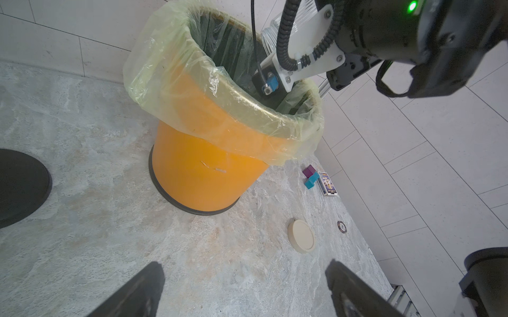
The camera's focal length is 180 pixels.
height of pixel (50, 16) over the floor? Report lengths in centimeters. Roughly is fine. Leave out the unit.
9
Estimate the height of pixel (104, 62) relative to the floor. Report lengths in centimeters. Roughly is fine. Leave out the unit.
3
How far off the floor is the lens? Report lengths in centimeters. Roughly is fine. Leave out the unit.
35
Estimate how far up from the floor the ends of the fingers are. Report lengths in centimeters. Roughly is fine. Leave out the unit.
26
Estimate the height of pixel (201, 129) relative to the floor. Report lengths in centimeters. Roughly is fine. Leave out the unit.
20
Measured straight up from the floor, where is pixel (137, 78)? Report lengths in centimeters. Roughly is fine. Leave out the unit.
20
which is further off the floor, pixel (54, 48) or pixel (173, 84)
pixel (173, 84)
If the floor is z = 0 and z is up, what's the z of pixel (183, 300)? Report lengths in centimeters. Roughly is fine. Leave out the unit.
0
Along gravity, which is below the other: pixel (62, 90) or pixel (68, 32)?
pixel (62, 90)
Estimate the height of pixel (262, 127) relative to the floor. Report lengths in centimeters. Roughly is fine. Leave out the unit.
25
